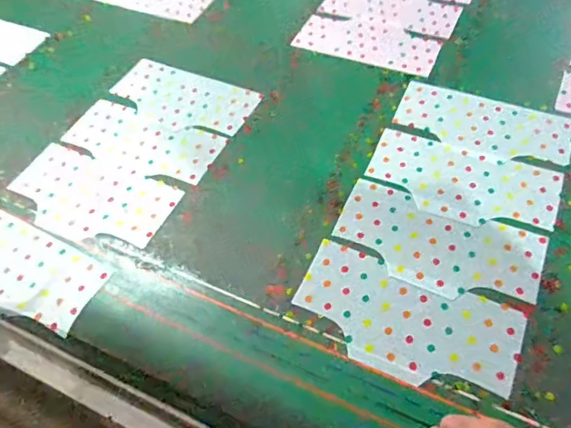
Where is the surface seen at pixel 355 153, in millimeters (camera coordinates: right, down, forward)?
(115, -100, 770)

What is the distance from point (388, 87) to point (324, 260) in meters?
0.365

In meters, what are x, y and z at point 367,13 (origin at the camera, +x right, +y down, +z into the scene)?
(0.176, -0.430, 0.972)

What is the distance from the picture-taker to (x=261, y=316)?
0.653m

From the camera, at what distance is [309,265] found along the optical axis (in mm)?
680

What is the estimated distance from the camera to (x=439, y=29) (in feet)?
2.974

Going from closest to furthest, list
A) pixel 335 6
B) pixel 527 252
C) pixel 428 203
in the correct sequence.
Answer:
pixel 527 252, pixel 428 203, pixel 335 6

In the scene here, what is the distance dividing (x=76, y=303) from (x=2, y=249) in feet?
0.571

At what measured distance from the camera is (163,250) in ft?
2.424

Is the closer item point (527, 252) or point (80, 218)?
point (527, 252)

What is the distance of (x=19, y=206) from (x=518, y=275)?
0.773m

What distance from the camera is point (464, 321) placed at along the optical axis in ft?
1.946

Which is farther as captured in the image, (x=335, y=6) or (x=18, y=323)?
(x=335, y=6)

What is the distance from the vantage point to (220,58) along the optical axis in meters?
0.974

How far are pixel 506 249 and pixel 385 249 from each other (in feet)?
0.548

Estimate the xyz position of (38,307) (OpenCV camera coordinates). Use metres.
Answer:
(-0.335, 0.125, 0.727)

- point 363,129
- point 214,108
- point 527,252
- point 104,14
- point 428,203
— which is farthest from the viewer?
point 104,14

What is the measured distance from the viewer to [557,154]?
0.705 meters

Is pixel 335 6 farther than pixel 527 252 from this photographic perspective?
Yes

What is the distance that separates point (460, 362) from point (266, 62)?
65.7cm

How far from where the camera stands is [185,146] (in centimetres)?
84.7

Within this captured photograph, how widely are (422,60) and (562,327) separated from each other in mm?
535

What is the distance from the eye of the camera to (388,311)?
24.35 inches
